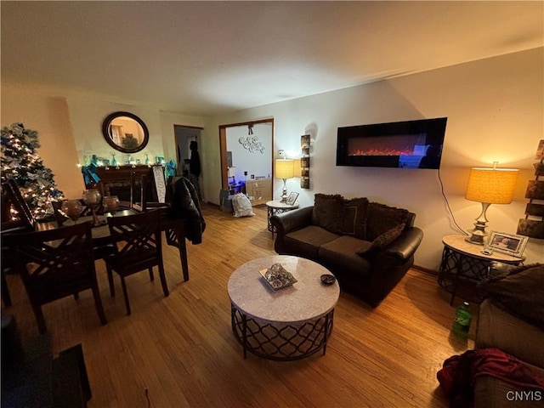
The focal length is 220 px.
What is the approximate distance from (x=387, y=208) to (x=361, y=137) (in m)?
1.04

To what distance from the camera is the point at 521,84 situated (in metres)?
2.00

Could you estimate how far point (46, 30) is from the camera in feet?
5.43

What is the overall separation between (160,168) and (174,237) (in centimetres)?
275

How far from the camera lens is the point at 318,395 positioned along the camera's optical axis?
1.35 meters

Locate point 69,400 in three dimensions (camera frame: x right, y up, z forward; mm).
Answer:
(-951, -924, 1018)

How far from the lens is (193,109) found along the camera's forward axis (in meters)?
4.71

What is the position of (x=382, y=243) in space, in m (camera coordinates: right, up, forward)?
(1.02, -0.37, 2.01)

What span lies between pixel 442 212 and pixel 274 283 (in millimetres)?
2213

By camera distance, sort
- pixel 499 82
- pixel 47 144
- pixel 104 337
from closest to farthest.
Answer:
pixel 104 337 → pixel 499 82 → pixel 47 144

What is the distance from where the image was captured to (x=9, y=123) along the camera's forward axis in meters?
3.35

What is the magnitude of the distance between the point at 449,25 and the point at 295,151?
255 cm

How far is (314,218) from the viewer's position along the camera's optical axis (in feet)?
10.3

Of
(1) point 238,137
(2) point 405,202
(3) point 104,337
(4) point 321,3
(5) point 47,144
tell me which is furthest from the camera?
(1) point 238,137

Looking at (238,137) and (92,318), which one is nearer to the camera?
(92,318)

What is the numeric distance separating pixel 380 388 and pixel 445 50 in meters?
2.76

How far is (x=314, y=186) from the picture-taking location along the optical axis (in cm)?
376

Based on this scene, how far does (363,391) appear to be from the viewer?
138 centimetres

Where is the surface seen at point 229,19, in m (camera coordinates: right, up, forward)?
(-0.30, 1.30, 1.53)

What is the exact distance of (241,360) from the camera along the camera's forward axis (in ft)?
5.17

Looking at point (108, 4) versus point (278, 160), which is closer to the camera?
point (108, 4)

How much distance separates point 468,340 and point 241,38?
3.05m
